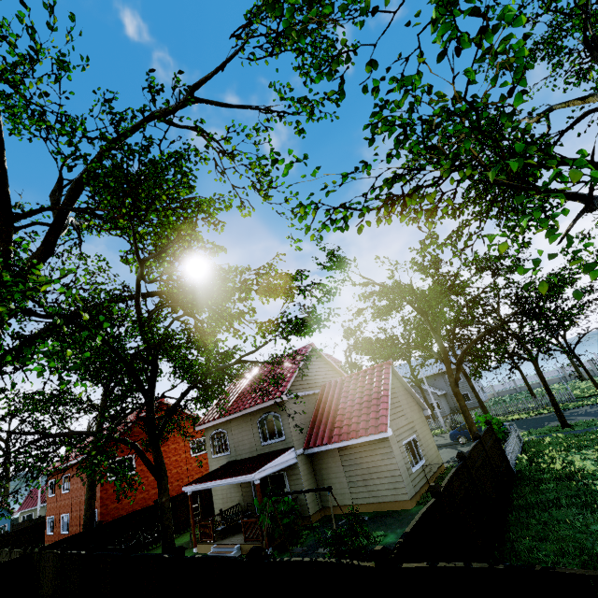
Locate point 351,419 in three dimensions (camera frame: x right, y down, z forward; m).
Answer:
(2.85, 6.48, 16.14)

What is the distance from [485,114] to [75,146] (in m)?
6.91

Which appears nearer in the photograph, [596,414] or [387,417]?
[387,417]

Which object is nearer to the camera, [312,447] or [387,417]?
[387,417]

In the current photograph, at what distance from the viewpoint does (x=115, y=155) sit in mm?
7766

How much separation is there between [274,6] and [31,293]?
8593 millimetres

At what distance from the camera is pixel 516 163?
2057mm

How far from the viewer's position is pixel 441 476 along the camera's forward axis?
16516 millimetres

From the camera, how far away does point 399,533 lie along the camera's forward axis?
1127 centimetres

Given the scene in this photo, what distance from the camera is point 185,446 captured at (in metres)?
27.9

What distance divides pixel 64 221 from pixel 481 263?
25.0 metres

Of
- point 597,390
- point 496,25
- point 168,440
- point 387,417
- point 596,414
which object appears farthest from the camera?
point 597,390

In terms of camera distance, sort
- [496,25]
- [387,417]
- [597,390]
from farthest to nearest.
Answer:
[597,390] > [387,417] > [496,25]

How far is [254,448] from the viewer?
1819 centimetres

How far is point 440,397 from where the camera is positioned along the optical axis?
43219 mm

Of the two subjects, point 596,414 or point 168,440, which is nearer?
point 596,414

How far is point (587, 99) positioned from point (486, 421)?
41.8 ft

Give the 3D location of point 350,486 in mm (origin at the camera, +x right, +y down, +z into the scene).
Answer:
(2637, 9526, 15203)

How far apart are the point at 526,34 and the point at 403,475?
51.7 ft

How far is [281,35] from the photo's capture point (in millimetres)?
13164

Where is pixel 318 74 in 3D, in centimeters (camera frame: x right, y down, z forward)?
(20, -235, 312)

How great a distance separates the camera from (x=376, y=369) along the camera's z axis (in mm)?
17984

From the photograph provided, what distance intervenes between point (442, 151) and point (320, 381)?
1840cm
